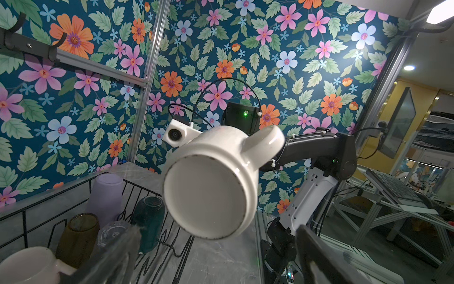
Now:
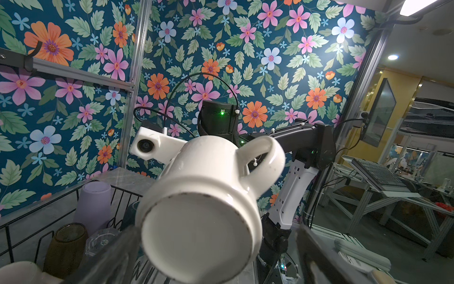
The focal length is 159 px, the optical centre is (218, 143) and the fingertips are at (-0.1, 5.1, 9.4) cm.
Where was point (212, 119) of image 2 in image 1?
[236, 119]
